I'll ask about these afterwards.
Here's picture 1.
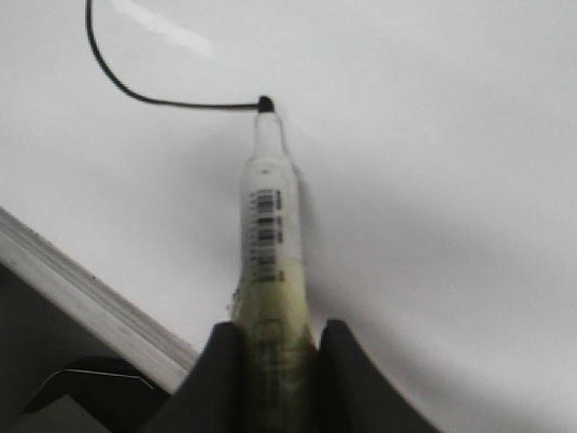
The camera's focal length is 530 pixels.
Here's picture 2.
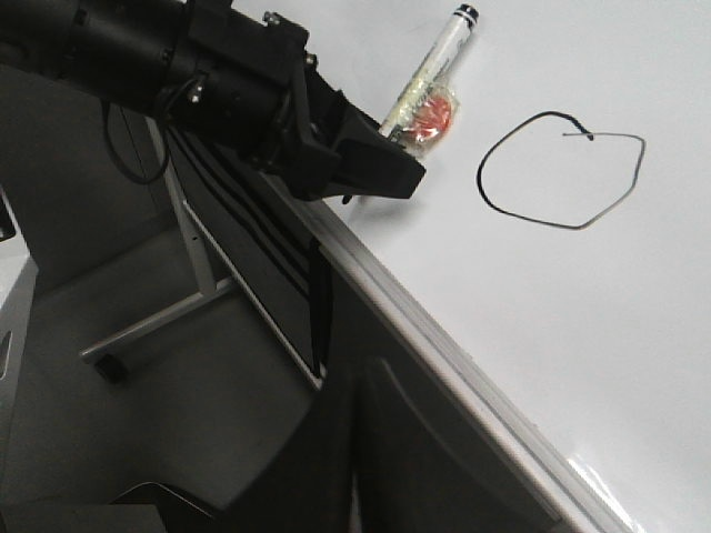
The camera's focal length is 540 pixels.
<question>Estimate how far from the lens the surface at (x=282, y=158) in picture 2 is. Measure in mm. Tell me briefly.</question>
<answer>Around 255 mm.</answer>
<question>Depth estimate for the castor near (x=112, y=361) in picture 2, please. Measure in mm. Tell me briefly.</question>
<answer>Estimated at 1195 mm.</answer>
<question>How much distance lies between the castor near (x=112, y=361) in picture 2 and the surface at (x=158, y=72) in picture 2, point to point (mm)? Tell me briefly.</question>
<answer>approx 1106 mm</answer>
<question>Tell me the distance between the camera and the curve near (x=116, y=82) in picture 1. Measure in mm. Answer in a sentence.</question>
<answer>The depth is 164 mm.</answer>
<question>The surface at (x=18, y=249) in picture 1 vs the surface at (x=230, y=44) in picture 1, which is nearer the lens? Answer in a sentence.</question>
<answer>The surface at (x=230, y=44) in picture 1 is in front.</answer>
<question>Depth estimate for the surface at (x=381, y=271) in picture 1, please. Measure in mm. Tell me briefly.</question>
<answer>Roughly 149 mm from the viewpoint.</answer>
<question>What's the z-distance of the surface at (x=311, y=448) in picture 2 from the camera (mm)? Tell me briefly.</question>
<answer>79 mm, roughly.</answer>
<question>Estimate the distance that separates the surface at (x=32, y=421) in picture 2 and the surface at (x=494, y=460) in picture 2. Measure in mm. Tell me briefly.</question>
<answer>Approximately 1137 mm.</answer>
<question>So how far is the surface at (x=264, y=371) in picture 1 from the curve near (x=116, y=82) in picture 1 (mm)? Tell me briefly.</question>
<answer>Looks like 106 mm.</answer>
